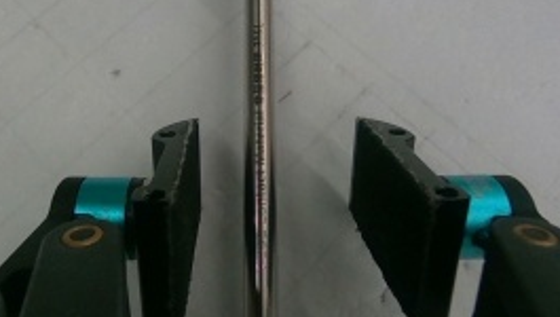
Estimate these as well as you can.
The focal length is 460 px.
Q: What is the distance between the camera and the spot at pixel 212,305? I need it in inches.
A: roughly 4.1 in
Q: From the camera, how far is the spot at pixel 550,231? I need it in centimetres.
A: roughly 7.2 cm
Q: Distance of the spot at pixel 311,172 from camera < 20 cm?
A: yes
